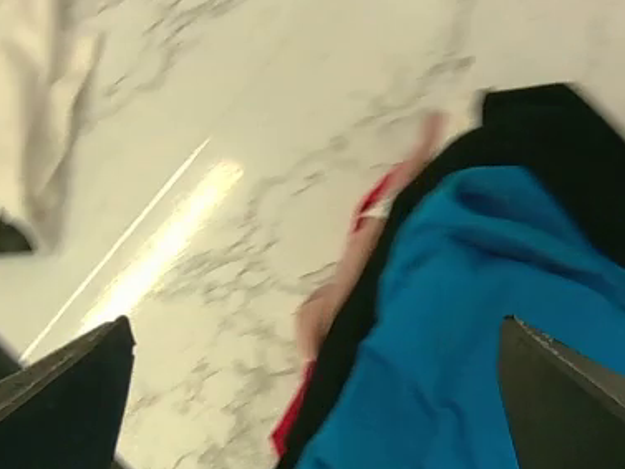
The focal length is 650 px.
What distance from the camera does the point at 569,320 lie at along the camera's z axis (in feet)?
1.07

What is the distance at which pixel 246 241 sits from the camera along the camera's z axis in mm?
476

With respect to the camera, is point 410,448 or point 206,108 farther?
point 206,108

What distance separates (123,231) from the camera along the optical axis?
0.49 metres

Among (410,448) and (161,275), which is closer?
(410,448)

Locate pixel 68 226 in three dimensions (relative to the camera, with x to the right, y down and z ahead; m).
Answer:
(-0.185, -0.006, 0.495)

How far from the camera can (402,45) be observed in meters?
0.47

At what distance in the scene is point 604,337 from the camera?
1.070 ft

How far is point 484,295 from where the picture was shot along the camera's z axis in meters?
0.33

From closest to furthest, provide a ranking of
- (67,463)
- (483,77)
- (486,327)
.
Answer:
(67,463)
(486,327)
(483,77)

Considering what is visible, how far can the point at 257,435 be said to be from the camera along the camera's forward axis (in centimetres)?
46.3

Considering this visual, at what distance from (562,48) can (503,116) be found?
5.96 inches

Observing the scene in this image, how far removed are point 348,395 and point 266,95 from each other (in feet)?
0.78

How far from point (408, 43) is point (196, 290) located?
238 mm

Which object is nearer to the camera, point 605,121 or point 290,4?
point 605,121

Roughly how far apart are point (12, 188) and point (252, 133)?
0.18 m

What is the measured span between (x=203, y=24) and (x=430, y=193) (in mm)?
257

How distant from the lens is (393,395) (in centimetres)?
35.4

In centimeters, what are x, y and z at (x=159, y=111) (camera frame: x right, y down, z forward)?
(-11.5, -9.3, 49.4)

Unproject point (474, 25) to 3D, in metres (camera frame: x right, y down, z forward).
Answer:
(0.118, -0.151, 0.469)

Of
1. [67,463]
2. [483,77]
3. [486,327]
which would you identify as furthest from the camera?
[483,77]

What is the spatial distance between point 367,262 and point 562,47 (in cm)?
22.7

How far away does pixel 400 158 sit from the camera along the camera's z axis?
46.7cm
